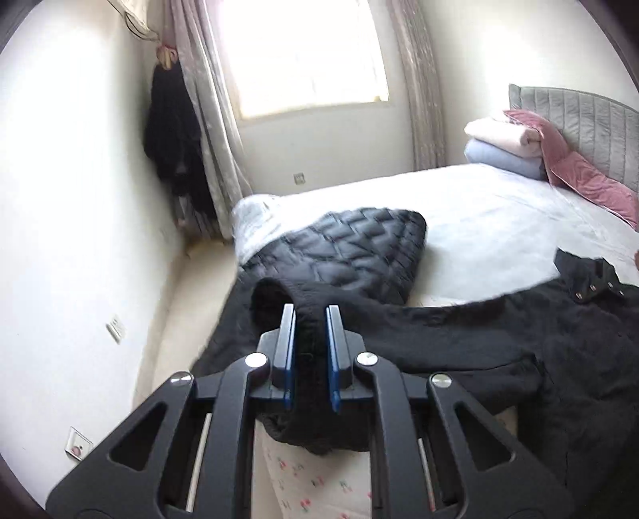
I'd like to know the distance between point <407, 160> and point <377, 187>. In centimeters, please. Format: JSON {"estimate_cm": 145.8}
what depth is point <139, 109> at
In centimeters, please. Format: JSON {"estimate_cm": 104.1}
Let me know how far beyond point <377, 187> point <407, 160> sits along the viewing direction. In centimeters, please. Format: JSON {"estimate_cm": 114.7}
